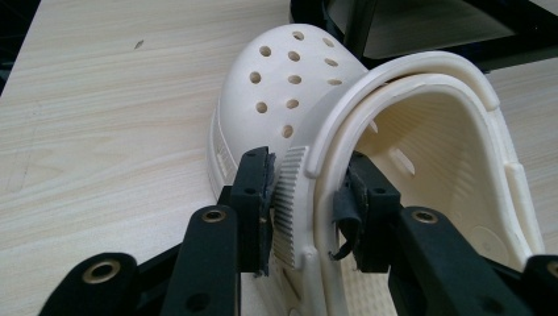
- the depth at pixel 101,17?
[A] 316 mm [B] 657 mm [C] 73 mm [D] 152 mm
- [A] 316 mm
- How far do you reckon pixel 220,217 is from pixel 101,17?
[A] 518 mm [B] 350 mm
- [B] 350 mm
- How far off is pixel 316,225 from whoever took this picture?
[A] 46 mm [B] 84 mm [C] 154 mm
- [B] 84 mm
